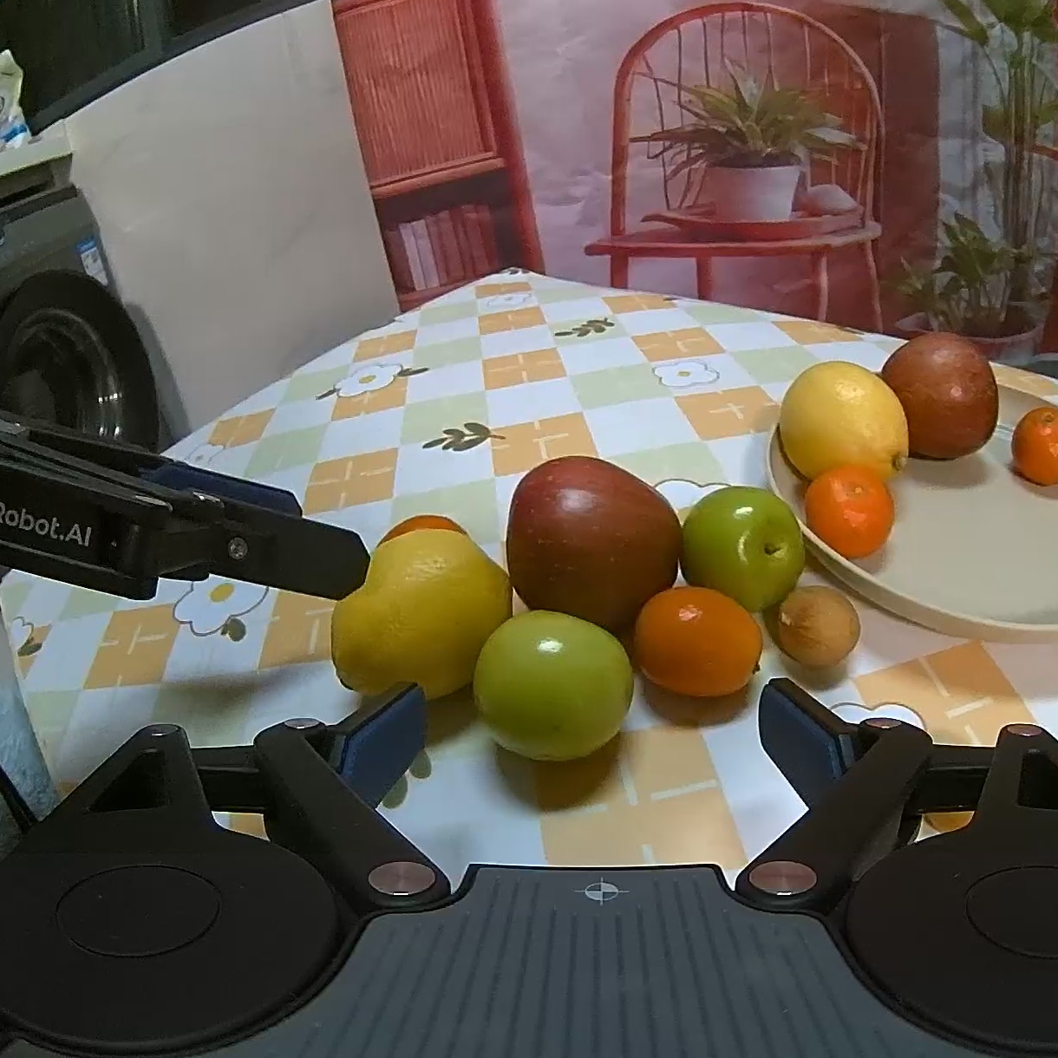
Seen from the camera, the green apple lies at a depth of 6.7 inches.
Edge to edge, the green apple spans 1.8 inches.
